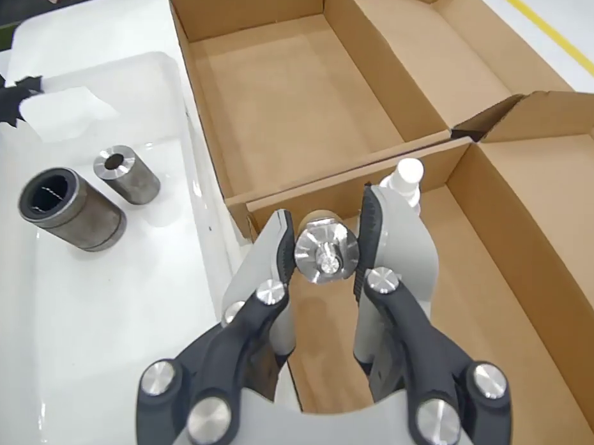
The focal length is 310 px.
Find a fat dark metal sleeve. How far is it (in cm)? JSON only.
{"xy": [72, 209], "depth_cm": 23.5}
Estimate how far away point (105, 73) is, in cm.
26.3
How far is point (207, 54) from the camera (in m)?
0.41
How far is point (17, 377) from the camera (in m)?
0.23
